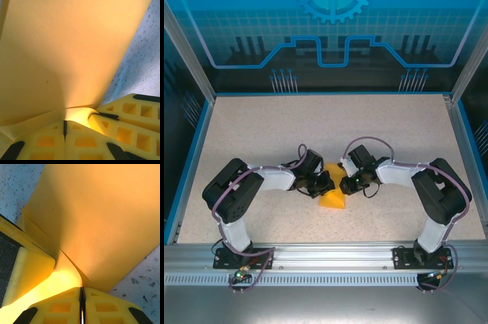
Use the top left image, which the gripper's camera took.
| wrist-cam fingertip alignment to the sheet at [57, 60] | left: 0.4 centimeters, then up: 5.2 centimeters |
